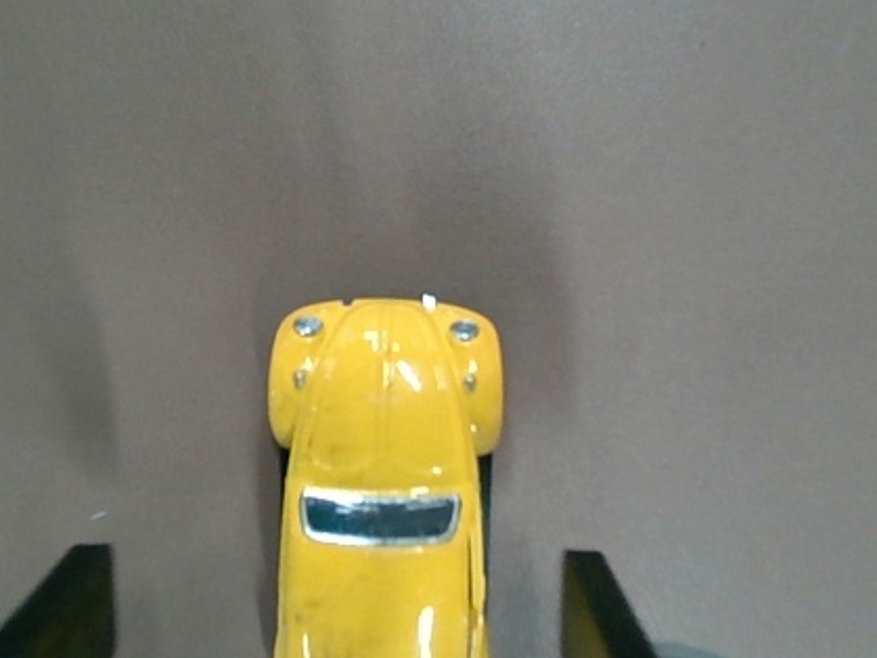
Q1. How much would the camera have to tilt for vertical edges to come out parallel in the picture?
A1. 81 degrees

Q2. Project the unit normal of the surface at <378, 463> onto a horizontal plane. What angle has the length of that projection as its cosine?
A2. 76 degrees

